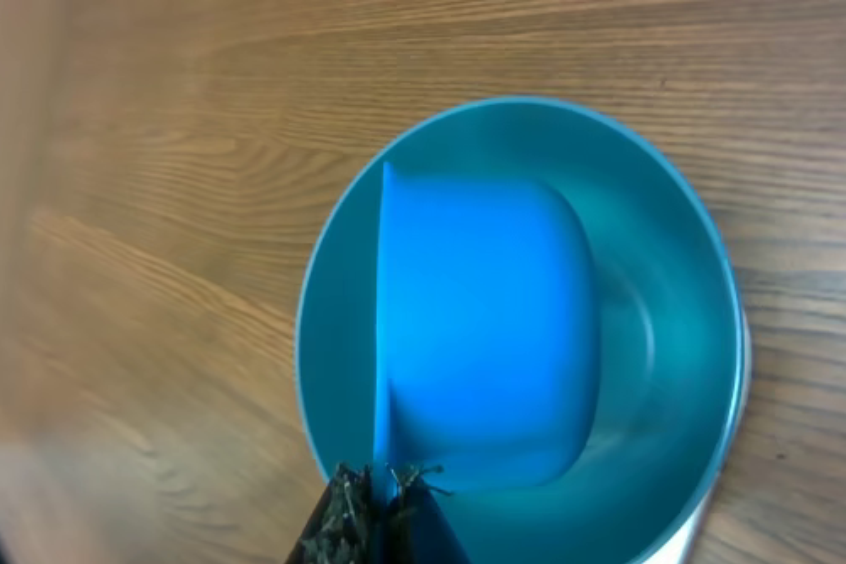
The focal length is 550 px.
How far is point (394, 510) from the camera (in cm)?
7.7
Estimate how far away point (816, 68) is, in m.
0.216
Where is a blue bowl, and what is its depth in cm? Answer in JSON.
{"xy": [559, 534], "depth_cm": 19.1}
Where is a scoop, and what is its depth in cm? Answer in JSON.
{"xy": [488, 309], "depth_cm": 10.9}
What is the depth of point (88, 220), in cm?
63.5
